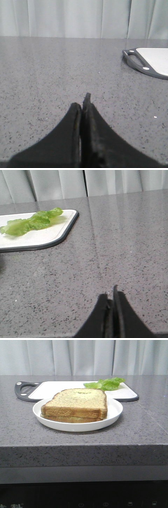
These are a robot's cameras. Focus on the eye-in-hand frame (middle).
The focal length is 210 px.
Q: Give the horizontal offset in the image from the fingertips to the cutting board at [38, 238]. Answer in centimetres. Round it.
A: Maybe 15 centimetres left.
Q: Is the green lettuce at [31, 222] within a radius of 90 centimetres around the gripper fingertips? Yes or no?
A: yes
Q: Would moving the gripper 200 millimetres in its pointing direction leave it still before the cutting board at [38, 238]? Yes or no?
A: yes
